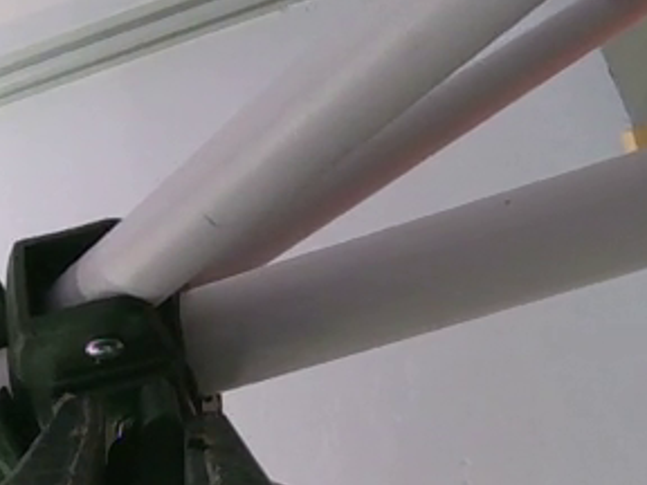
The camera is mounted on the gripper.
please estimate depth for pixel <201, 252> Around 5.3 inches
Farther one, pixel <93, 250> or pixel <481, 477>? Pixel <481, 477>
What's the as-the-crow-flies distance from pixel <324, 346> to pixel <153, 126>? Around 26.7 inches
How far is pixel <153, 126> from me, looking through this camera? Around 32.1 inches
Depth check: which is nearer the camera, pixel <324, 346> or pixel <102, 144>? Pixel <324, 346>
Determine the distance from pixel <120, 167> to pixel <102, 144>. Around 1.1 inches
